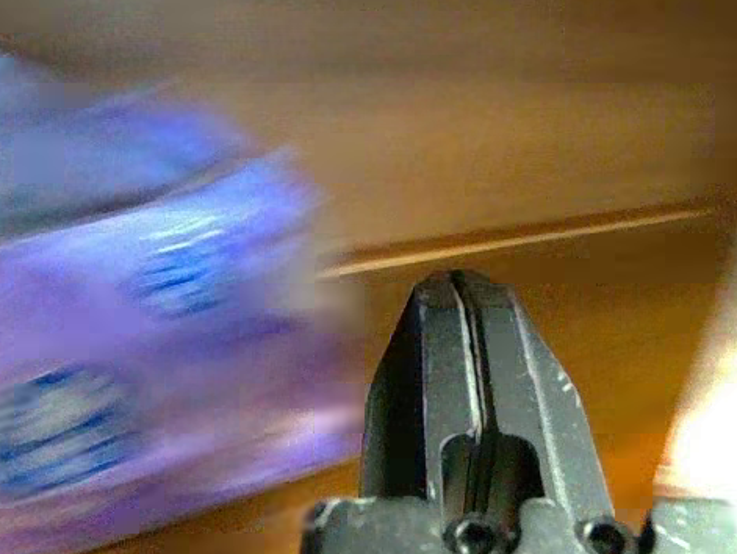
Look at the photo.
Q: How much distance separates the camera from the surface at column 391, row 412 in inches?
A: 3.0
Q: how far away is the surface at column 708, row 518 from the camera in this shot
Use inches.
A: 2.4
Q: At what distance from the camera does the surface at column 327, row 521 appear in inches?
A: 2.4
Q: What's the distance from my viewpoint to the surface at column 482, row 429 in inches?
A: 2.8
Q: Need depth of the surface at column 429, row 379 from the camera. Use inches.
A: 3.0
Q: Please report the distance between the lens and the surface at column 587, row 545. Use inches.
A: 2.4
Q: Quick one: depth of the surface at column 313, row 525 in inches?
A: 2.4
